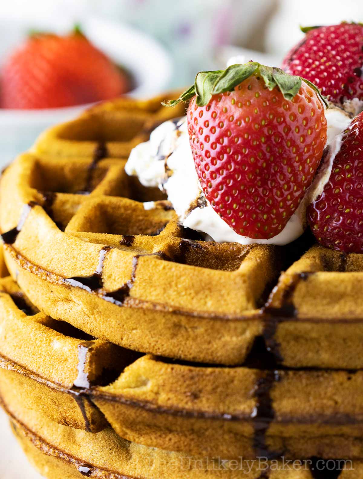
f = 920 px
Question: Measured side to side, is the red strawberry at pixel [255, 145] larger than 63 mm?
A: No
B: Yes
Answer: A

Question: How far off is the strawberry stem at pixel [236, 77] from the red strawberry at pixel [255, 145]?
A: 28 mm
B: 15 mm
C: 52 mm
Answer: B

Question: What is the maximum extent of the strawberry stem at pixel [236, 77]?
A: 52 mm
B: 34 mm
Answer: B

